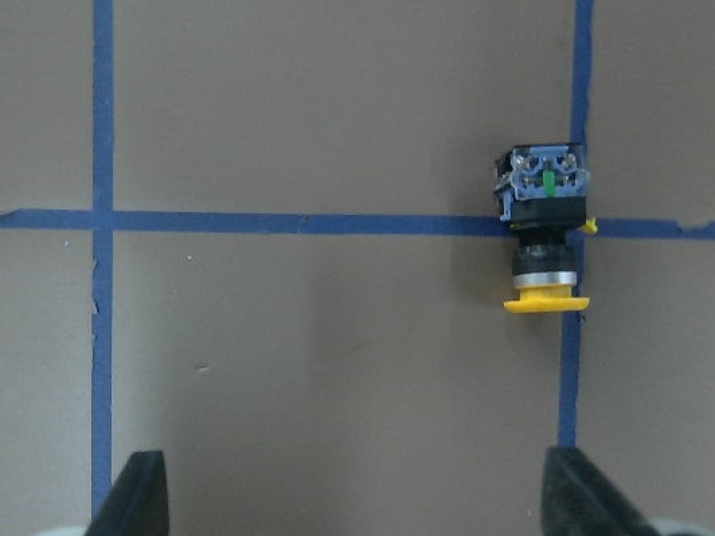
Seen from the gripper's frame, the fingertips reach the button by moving 3.7 inches to the right, 1.8 inches up and 5.4 inches forward.
